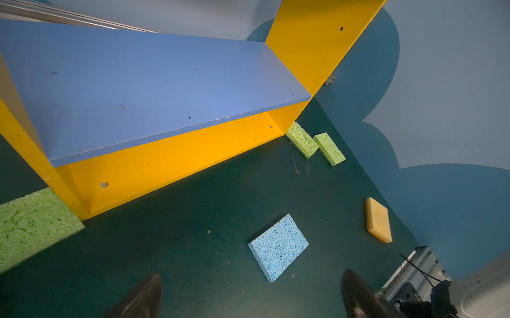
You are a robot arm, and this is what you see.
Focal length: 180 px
Which direction, right or left, would a robot push the corner green sponge at (48,219) to get it to the holey blue sponge at (279,245)?
Answer: right
The corner green sponge at (48,219) stays put while the holey blue sponge at (279,245) is moved to it. Is that move closer to the camera or farther from the camera?
Answer: closer
